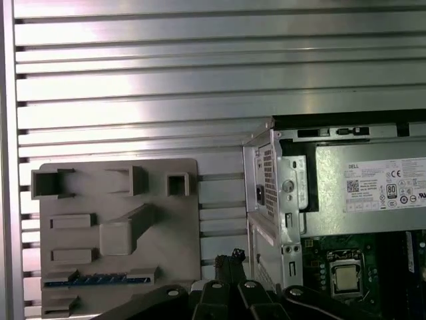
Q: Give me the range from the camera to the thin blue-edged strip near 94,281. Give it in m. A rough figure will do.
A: Approx. 0.34 m
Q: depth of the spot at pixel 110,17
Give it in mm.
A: Approx. 378 mm
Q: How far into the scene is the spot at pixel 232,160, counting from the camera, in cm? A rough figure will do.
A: Approx. 38 cm
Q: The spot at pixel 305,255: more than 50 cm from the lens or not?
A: No
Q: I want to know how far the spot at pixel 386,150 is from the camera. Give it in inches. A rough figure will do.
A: Approx. 9 in
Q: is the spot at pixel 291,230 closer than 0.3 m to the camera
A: Yes
